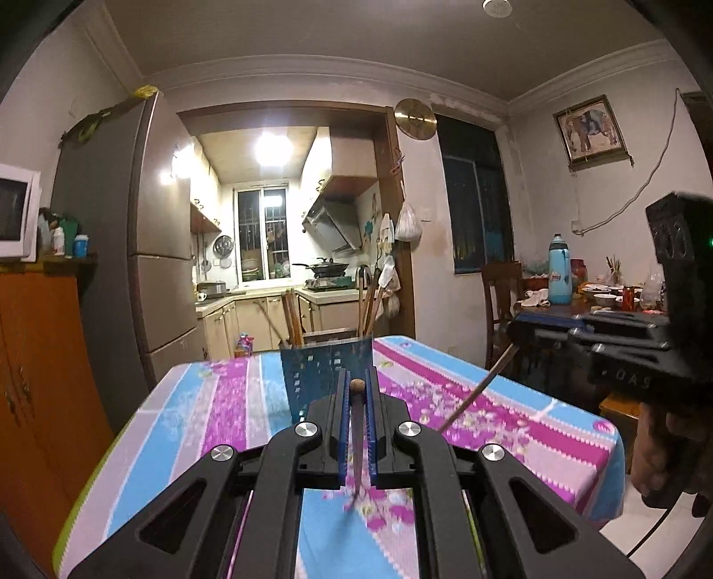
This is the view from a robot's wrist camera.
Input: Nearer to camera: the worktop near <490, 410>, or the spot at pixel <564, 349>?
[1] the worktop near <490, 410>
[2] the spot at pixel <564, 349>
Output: 2
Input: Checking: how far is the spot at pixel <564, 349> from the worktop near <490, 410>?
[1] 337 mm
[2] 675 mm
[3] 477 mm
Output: 1
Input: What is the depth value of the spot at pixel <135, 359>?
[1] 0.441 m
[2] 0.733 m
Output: 2
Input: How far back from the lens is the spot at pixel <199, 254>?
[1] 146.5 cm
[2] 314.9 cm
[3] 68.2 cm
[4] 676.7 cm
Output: 2
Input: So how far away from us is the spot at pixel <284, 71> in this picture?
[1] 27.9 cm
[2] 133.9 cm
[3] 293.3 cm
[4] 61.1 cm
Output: 2
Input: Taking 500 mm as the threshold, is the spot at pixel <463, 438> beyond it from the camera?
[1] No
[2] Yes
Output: 1
